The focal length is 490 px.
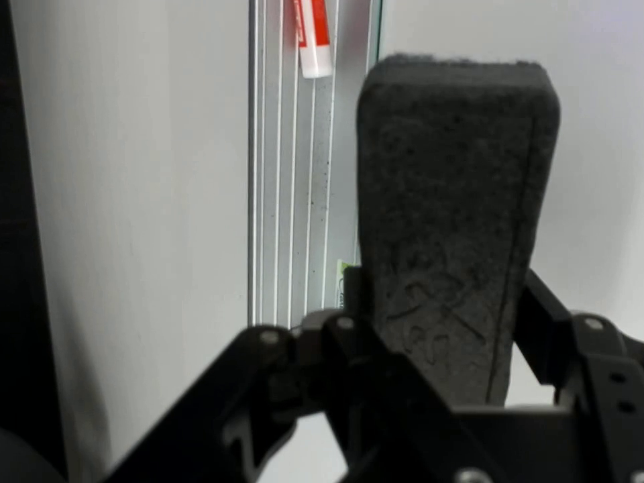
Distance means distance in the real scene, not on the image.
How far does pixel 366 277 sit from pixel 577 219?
17.7 centimetres

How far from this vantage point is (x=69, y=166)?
841mm

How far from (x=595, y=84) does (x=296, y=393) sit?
0.747 ft

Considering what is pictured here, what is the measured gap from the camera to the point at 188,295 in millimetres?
539

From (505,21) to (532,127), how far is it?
185 mm

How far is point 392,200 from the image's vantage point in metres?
0.128

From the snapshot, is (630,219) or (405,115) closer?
(405,115)

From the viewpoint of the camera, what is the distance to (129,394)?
0.757 metres

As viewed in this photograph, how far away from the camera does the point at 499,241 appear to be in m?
0.130

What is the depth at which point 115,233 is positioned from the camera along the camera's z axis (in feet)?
2.306

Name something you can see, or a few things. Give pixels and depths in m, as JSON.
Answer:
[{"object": "eraser", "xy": [456, 222], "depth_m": 0.129}]

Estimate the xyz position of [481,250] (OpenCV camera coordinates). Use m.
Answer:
(0.044, 0.002, 0.132)

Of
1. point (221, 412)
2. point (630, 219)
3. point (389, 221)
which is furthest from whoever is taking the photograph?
point (630, 219)

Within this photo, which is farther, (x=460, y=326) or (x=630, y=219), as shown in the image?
(x=630, y=219)

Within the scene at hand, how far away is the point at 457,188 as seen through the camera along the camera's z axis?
0.124m

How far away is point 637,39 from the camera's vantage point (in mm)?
231

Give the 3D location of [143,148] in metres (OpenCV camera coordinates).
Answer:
(-0.205, -0.107, 0.579)

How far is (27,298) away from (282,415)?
1.278m
